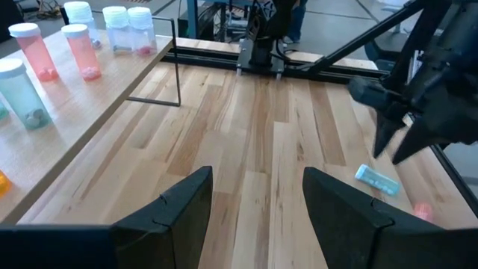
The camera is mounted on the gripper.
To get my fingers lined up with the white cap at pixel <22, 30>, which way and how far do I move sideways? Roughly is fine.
left 26 cm
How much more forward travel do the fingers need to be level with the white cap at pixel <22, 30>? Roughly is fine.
20 cm
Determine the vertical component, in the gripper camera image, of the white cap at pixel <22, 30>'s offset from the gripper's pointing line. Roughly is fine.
up 8 cm
